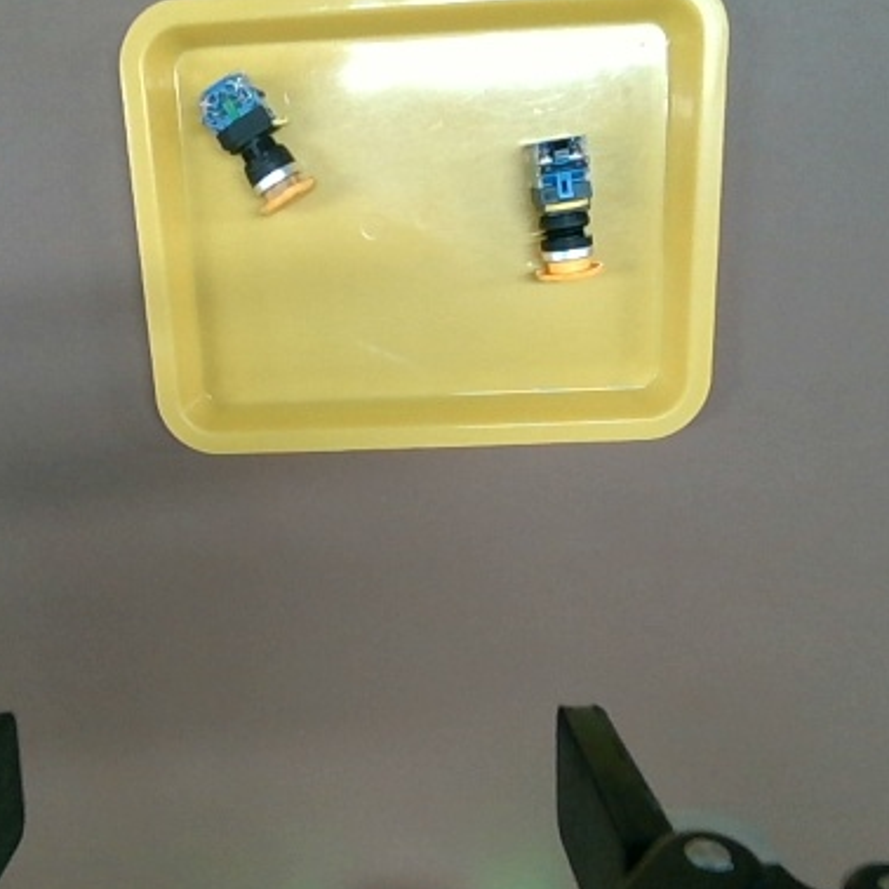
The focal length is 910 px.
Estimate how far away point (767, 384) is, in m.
0.557
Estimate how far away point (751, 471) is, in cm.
57.2
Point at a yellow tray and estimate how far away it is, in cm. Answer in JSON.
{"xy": [368, 318], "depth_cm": 56.3}
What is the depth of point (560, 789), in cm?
14.7
